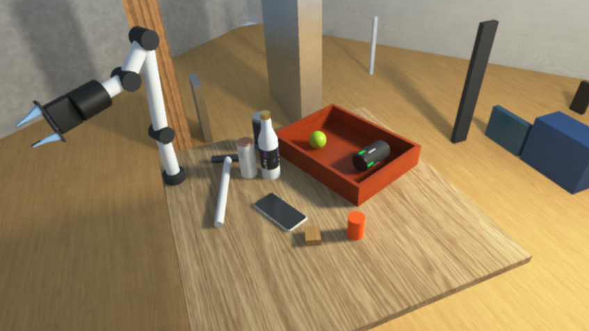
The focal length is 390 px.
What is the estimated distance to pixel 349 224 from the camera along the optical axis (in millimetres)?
1011

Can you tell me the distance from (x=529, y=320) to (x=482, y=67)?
63.20 inches

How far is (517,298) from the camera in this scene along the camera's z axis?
1875mm

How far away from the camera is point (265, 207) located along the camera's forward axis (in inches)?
44.82

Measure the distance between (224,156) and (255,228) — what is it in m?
0.342

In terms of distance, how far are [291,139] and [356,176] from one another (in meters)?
0.292

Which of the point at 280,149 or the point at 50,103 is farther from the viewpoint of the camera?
the point at 280,149

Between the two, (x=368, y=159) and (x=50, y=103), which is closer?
(x=50, y=103)

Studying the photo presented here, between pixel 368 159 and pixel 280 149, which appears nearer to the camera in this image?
pixel 368 159

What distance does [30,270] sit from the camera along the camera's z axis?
215.1 centimetres

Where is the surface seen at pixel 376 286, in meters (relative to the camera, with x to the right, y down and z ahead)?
(0.196, 0.290, 0.917)

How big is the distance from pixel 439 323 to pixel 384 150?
1025 millimetres

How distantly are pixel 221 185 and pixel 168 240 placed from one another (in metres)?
1.249

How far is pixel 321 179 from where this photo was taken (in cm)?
121.8

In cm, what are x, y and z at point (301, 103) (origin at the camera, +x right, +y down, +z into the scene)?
(5.3, -46.2, 290.0)

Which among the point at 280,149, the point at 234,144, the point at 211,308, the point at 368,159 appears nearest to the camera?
the point at 211,308

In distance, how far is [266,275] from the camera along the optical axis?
958mm

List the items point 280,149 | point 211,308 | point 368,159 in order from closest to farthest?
point 211,308 → point 368,159 → point 280,149

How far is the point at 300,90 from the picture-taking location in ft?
9.330

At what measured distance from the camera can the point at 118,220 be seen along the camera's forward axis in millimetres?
2434

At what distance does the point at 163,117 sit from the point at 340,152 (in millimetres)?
594

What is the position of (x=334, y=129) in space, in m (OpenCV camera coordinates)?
(0.154, -0.137, 1.470)

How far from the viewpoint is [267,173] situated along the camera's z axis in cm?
123.9
